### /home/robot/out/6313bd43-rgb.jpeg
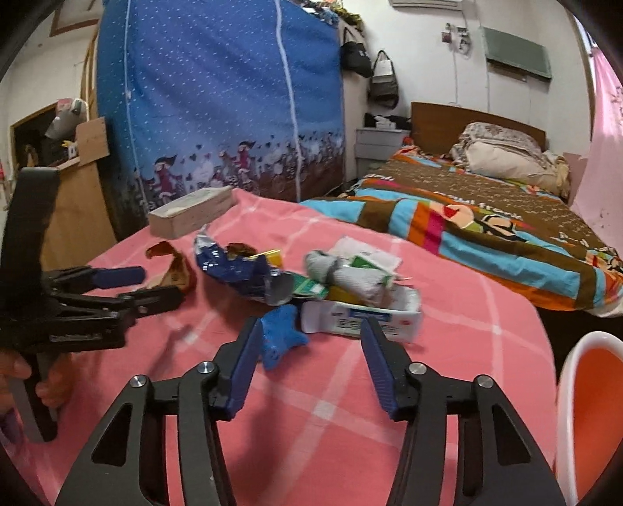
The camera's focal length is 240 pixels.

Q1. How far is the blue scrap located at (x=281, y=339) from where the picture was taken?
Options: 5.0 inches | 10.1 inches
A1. 5.0 inches

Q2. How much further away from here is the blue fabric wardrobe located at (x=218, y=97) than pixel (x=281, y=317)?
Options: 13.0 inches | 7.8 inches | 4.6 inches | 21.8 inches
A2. 21.8 inches

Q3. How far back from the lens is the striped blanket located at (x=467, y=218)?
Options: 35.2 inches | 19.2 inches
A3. 19.2 inches

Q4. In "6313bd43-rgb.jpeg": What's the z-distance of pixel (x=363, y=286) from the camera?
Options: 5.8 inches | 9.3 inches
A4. 5.8 inches

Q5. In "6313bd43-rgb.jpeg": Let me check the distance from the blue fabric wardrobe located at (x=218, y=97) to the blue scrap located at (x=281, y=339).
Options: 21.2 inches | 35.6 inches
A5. 35.6 inches

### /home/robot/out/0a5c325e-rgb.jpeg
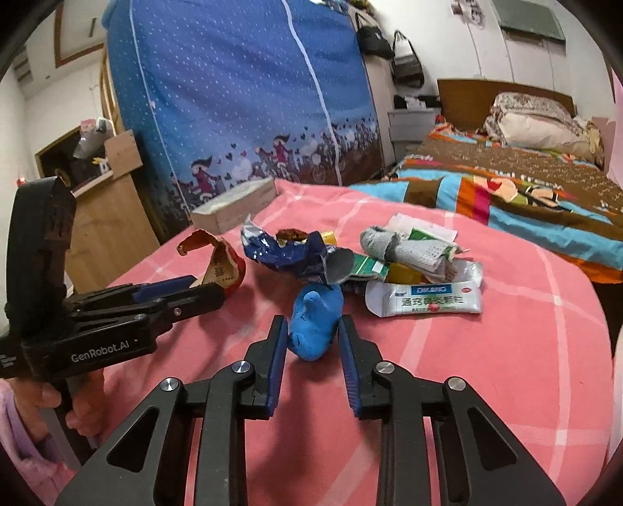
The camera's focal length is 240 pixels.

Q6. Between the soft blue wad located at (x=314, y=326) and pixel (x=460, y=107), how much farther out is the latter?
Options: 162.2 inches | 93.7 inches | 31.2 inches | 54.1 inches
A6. 54.1 inches

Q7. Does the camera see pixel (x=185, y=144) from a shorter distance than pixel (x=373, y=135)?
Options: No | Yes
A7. Yes

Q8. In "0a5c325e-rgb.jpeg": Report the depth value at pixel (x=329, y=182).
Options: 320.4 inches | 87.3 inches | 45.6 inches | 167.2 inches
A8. 45.6 inches

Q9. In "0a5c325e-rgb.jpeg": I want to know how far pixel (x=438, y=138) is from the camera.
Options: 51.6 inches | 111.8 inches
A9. 51.6 inches

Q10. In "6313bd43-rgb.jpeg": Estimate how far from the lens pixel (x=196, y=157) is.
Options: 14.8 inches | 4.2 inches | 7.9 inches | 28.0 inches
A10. 28.0 inches

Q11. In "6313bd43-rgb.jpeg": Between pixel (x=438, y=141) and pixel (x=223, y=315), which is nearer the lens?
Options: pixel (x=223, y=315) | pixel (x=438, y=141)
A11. pixel (x=223, y=315)

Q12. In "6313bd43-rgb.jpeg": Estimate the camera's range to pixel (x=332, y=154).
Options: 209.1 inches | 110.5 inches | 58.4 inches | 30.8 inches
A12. 58.4 inches

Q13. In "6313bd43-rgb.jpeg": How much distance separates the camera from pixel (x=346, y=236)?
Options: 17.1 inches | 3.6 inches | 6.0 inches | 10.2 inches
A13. 10.2 inches

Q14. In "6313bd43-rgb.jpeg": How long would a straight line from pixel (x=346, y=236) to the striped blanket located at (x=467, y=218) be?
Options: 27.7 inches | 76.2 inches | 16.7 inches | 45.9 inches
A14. 16.7 inches

